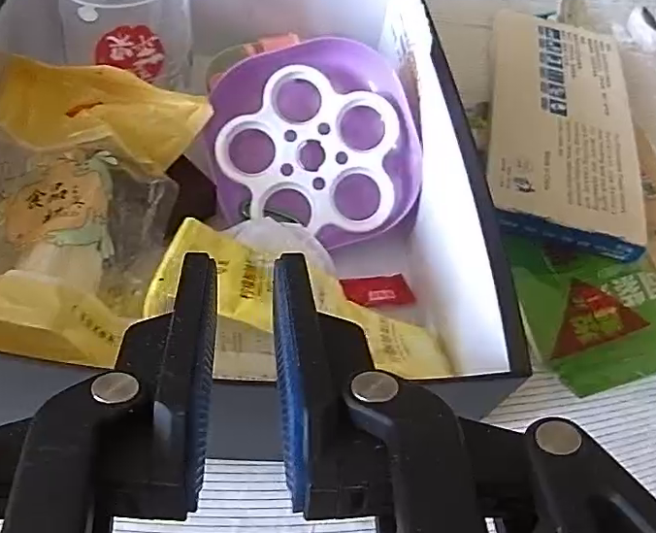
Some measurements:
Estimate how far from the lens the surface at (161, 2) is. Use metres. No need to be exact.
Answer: It's 0.32 m away.
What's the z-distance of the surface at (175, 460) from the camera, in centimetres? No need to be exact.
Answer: About 8 cm.
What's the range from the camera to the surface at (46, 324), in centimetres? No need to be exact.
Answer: It's about 22 cm away.
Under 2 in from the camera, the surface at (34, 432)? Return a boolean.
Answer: False
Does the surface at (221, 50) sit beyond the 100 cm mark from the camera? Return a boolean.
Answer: False
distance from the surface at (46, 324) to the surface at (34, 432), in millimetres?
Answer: Roughly 166 mm in a straight line.
